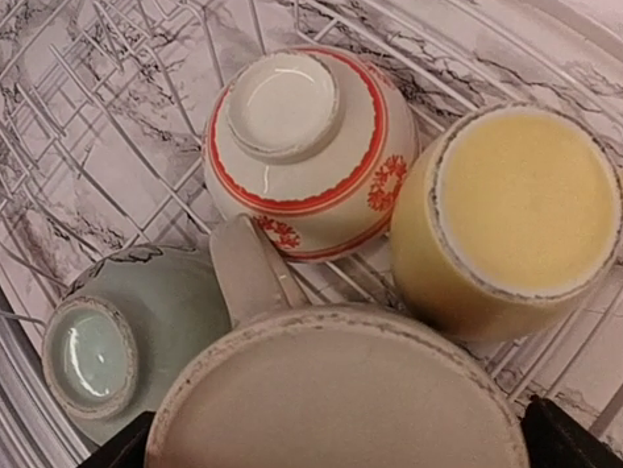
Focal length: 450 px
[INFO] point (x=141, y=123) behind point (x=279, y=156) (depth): 4.7 inches.
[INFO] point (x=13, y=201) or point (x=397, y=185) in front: Point (x=397, y=185).
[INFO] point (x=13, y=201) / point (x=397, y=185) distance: 10.4 inches.
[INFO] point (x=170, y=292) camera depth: 7.4 inches.
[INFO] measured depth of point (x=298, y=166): 7.1 inches.
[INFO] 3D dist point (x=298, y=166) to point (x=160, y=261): 3.1 inches.
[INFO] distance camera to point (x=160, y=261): 7.9 inches.
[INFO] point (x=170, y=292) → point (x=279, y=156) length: 2.9 inches.
